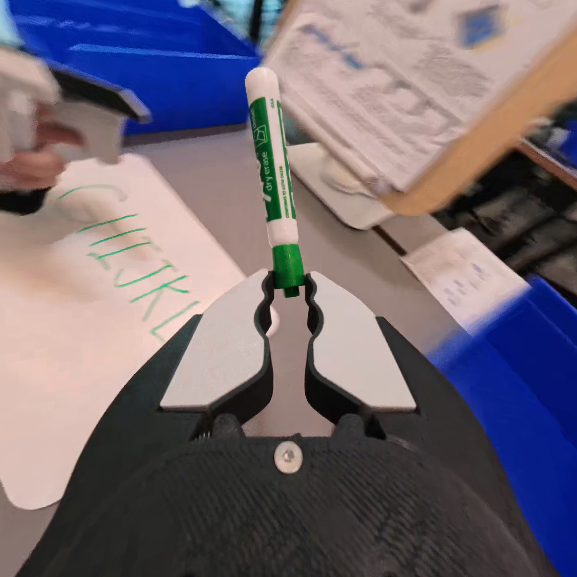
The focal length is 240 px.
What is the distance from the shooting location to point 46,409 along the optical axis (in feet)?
0.591

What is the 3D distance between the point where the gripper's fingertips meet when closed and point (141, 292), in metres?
0.181

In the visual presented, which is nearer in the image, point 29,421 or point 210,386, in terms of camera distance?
point 210,386

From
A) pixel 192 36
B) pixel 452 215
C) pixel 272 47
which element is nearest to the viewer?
pixel 272 47

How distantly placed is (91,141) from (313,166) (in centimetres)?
35.4

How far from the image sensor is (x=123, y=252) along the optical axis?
0.858ft

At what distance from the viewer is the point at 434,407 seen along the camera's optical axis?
0.063m

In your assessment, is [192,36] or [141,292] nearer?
[141,292]

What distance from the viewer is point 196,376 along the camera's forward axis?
71 millimetres

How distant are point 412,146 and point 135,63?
0.349 metres

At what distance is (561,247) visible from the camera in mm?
1374

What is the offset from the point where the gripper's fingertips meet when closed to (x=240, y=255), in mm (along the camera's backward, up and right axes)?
(-163, 34, -61)

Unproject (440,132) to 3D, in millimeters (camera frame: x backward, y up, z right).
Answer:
(-272, 175, 171)

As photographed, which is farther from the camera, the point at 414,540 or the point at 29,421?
the point at 29,421

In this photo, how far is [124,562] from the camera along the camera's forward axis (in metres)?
0.038

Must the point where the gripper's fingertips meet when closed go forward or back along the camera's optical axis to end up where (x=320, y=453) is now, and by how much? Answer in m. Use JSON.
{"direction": "back", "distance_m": 0.094}

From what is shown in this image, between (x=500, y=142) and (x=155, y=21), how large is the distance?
0.579 m

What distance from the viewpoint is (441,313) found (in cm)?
36.5

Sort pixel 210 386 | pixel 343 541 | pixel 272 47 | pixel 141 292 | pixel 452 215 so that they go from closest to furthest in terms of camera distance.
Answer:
pixel 343 541
pixel 210 386
pixel 141 292
pixel 272 47
pixel 452 215

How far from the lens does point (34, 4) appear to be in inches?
13.11

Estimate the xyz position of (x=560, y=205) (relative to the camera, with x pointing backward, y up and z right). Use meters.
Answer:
(-1.160, 0.398, 1.302)

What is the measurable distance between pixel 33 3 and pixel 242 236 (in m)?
0.433

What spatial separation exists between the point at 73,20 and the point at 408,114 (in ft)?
1.687

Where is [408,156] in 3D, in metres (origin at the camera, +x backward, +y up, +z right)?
(-0.288, 0.157, 0.143)

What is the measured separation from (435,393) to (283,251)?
0.090 metres

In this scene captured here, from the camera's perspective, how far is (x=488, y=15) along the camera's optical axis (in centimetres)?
23.8

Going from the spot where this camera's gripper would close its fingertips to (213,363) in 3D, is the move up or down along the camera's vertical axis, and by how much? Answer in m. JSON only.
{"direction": "down", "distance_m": 0.031}
